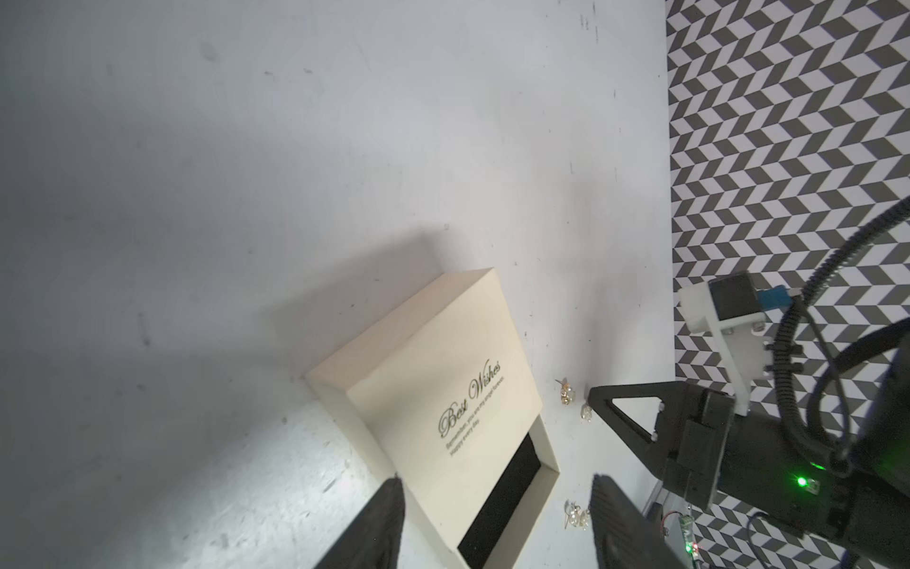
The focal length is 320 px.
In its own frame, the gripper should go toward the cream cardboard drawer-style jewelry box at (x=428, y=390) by 0.7 inches left and 0.2 inches up.
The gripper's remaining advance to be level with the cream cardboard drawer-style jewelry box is 1.2 inches.
